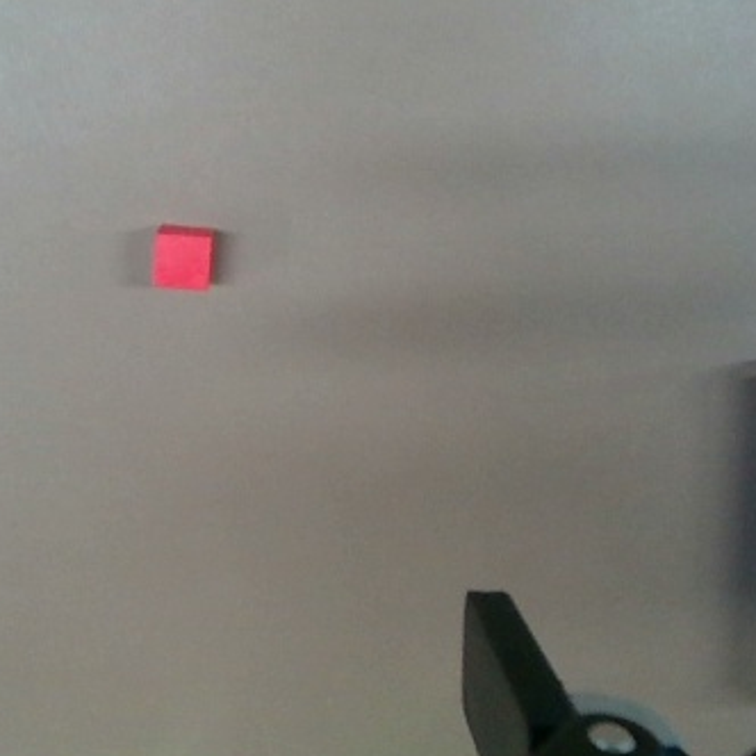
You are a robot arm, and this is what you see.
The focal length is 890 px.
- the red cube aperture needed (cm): 3.7
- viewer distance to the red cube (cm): 54.7
